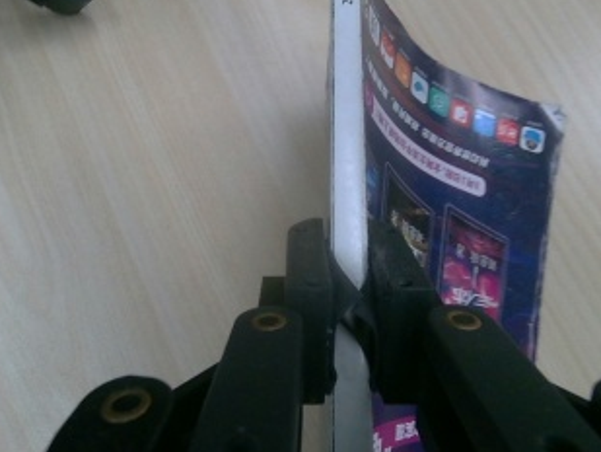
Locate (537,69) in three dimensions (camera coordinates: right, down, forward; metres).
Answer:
(0.139, -0.092, 0.246)

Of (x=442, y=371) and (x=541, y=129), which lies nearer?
(x=442, y=371)

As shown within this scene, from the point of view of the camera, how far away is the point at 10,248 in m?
0.205

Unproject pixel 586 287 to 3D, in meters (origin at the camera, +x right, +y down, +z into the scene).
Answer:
(0.152, 0.032, 0.223)

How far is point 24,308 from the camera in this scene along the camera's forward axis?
20.0cm

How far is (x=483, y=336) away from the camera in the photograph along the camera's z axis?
66 millimetres

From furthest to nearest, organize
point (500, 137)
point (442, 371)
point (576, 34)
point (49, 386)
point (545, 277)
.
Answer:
point (576, 34), point (545, 277), point (49, 386), point (500, 137), point (442, 371)

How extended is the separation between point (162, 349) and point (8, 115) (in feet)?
0.477

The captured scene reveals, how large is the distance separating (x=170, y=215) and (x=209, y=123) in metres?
0.053

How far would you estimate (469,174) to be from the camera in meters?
0.139

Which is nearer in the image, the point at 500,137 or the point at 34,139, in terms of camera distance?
the point at 500,137

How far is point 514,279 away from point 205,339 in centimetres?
13.8

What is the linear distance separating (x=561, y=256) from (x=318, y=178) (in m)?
0.137

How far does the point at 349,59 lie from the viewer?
105 mm

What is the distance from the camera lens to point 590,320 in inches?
8.64

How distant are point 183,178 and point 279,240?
2.33 inches

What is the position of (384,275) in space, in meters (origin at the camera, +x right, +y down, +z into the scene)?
(0.016, 0.009, 0.081)

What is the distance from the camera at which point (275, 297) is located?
83mm

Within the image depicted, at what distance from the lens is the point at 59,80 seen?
0.224 metres

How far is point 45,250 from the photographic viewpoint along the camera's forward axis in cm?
20.6

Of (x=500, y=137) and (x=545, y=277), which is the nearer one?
(x=500, y=137)

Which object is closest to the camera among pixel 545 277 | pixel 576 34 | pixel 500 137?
pixel 500 137
